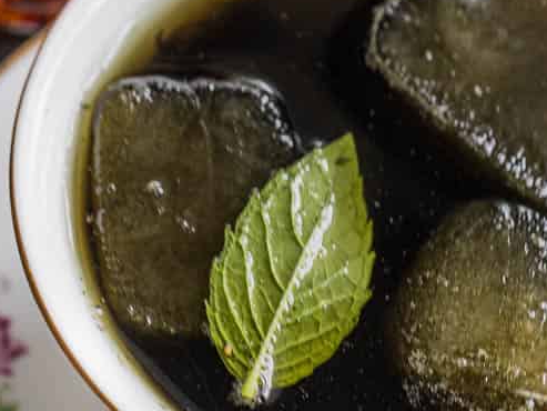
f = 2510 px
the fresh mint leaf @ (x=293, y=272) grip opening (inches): 0.8
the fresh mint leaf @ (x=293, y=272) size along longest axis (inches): 1.4
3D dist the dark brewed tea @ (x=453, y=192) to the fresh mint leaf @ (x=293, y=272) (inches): 1.1
